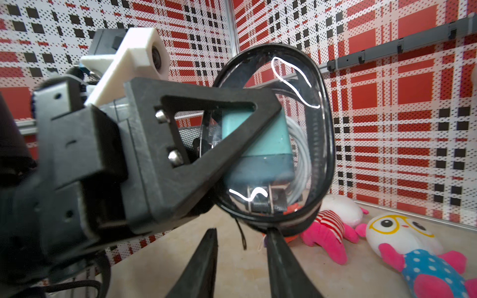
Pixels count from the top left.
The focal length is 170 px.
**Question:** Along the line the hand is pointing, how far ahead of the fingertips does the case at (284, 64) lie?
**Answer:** Around 5.7 cm.

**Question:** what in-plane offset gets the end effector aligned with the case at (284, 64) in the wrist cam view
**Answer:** Right: 2.7 cm; up: 8.4 cm.

